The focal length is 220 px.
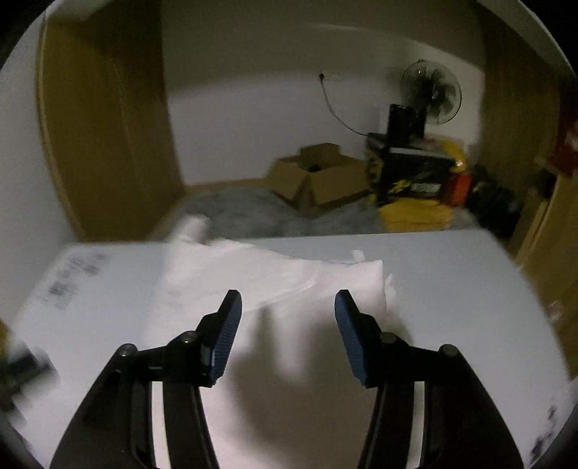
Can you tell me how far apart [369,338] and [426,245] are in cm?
44.3

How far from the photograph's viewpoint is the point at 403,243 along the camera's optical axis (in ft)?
1.430

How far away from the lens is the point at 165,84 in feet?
3.720

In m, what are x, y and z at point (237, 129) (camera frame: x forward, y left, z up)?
(1.457, 0.381, 0.795)

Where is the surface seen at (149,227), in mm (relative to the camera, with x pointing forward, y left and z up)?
(1157, 848, 62)

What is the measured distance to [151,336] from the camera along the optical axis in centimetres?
26.7

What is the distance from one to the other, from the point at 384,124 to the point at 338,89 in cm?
43.4

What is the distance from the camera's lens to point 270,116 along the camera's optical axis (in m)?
1.401

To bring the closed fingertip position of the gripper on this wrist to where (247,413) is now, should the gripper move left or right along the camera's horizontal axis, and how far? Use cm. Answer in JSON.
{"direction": "left", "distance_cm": 4.8}

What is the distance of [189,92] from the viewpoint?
1.254 meters

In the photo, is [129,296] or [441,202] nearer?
[129,296]

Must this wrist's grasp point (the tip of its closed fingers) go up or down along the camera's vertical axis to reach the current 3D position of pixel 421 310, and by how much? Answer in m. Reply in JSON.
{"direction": "down", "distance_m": 0.077}

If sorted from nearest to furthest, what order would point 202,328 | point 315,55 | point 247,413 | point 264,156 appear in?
point 202,328 < point 247,413 < point 315,55 < point 264,156

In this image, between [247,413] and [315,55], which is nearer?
[247,413]

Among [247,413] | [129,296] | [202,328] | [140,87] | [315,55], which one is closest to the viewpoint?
[202,328]

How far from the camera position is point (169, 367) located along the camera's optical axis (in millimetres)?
57

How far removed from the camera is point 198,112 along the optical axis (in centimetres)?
136.3

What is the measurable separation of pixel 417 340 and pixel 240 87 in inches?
64.69

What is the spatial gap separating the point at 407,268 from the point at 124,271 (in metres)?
0.570

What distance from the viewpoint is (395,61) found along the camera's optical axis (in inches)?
41.60

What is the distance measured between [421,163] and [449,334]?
121.3 cm

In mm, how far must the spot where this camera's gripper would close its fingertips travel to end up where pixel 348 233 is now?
990

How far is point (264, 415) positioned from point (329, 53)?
67.80 inches

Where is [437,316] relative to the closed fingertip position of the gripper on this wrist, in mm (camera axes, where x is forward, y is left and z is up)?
(144, -230, -86)

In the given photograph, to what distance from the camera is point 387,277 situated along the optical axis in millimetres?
358

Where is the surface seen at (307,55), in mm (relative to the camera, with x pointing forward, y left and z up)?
(1104, -121, 1223)
